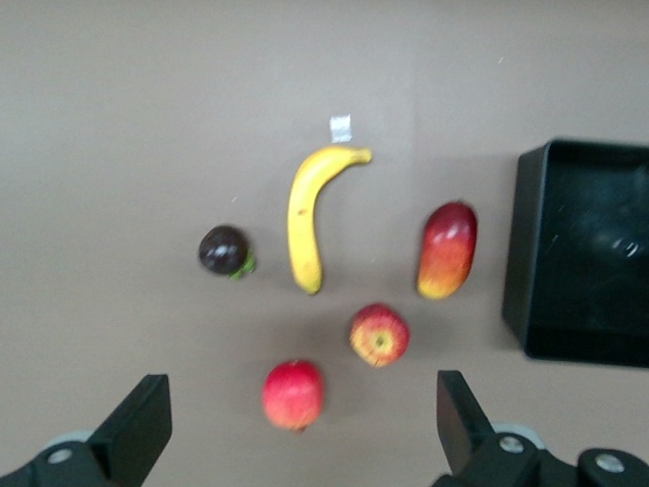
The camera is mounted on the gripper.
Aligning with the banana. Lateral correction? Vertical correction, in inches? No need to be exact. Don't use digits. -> right: zero inches; up: three inches
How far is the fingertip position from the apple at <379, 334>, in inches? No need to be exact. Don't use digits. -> fifteen inches
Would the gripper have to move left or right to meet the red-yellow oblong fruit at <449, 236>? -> right
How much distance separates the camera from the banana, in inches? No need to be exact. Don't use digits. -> twenty-two inches
